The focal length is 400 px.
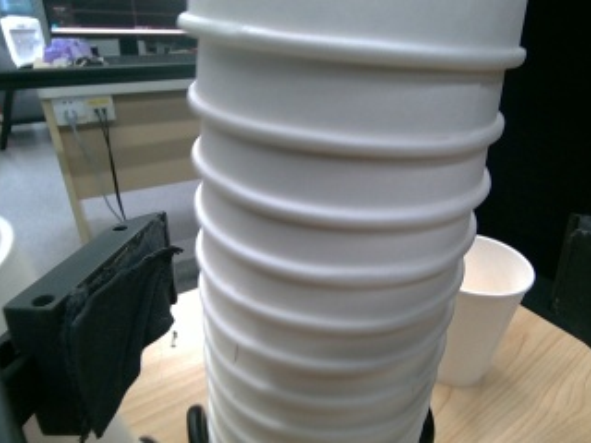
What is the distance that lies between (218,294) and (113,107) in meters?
1.45

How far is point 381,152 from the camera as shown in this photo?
7.9 centimetres

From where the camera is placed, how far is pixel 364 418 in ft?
0.38

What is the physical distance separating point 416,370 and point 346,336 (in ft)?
0.10

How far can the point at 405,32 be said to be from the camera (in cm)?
5.9

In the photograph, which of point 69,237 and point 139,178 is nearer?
point 139,178

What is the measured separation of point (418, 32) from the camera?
0.06m

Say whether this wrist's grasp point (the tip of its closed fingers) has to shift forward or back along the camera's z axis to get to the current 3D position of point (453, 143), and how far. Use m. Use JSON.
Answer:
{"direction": "back", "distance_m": 0.028}

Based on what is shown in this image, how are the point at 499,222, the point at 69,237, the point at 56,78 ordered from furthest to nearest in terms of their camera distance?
the point at 69,237, the point at 499,222, the point at 56,78

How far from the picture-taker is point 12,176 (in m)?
2.55

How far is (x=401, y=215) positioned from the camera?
8.7 centimetres

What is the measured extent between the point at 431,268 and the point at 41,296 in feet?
0.26

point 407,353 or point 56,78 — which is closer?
point 407,353

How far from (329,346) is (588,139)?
1120 millimetres

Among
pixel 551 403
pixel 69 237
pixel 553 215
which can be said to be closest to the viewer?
pixel 551 403

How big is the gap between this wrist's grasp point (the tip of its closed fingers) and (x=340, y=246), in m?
0.02

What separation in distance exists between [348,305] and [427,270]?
0.02 m

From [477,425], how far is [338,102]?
1.032ft

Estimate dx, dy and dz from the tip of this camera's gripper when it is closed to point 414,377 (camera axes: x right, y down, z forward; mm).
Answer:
(18, 44, 6)

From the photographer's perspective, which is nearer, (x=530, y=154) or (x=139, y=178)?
(x=530, y=154)

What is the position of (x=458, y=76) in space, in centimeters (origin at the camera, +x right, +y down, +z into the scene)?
(3.3, -2.9, 7.8)

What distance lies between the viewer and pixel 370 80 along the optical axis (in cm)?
7.1

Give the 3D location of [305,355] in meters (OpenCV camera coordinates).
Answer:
(0.003, 0.035, 0.105)

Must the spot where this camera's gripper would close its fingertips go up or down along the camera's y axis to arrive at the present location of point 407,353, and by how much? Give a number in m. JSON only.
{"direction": "down", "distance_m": 0.034}

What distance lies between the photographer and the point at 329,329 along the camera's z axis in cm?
9.8

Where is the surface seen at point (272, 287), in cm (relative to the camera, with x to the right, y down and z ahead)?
(-0.5, 1.4, 8.6)

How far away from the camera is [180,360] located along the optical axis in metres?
0.37
